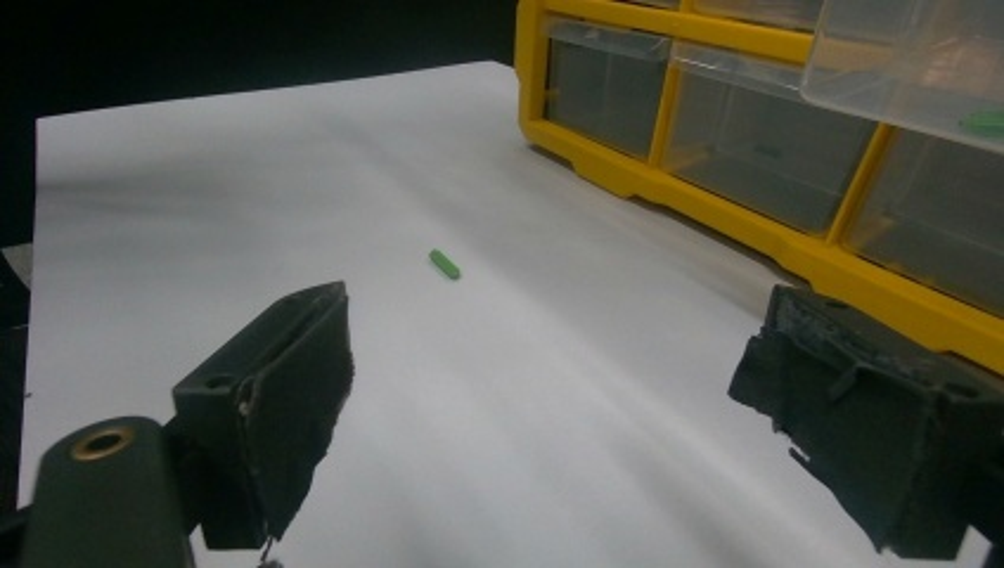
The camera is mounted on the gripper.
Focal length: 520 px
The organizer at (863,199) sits 250 millimetres from the camera.
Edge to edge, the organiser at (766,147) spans 106 millimetres.
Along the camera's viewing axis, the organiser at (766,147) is 284 millimetres out.
